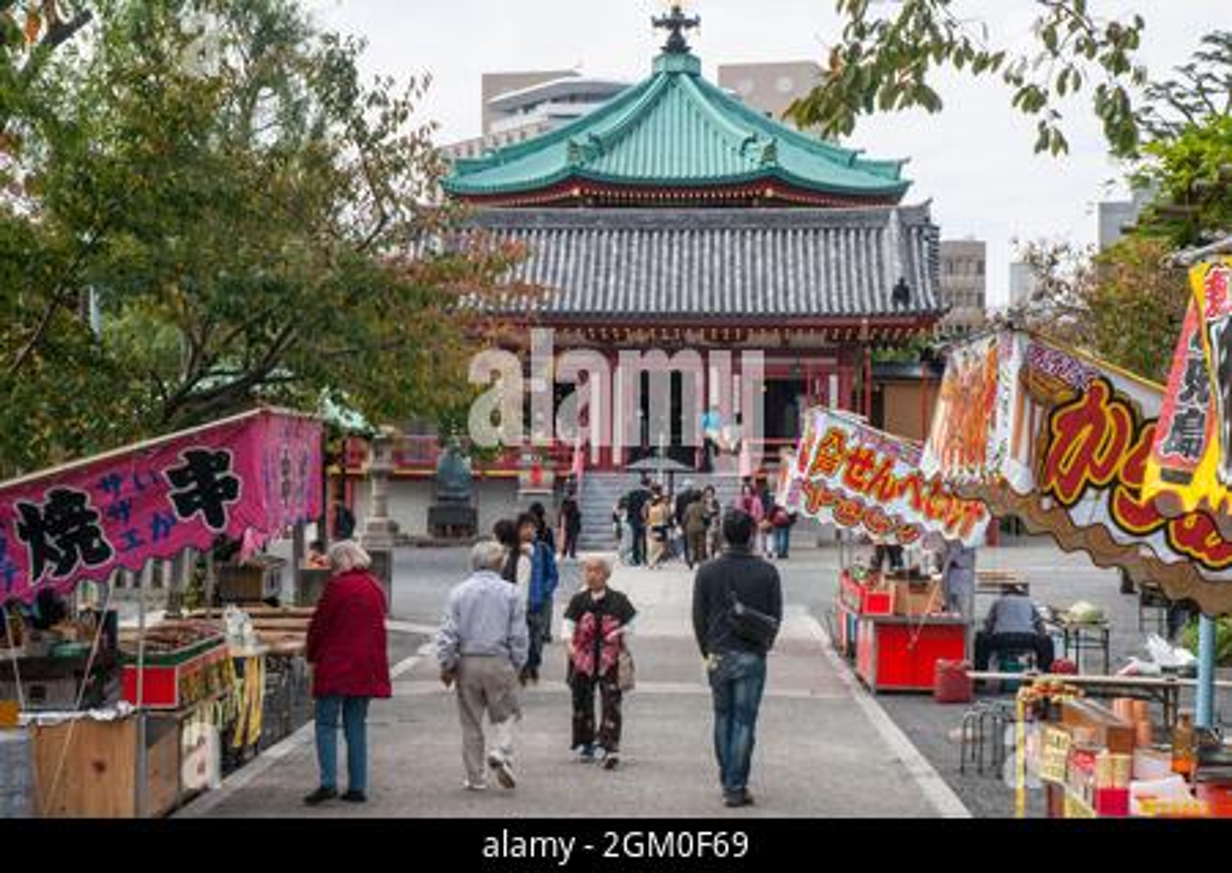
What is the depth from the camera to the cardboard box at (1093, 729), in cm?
935.2
